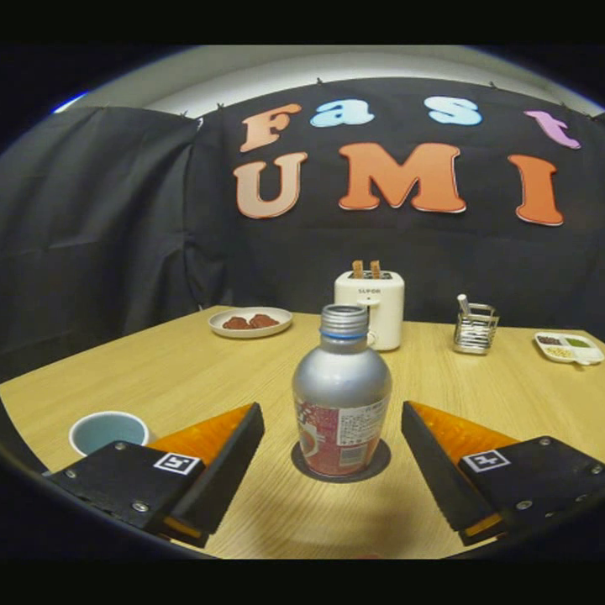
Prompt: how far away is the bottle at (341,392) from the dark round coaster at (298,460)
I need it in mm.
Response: Around 144 mm, point to point.

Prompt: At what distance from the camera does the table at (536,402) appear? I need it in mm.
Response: 284 mm.

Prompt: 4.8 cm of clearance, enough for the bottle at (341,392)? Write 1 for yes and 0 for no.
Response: 0

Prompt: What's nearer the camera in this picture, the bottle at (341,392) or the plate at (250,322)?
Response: the bottle

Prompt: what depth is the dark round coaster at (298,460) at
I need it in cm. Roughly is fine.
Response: I'd say 24 cm.

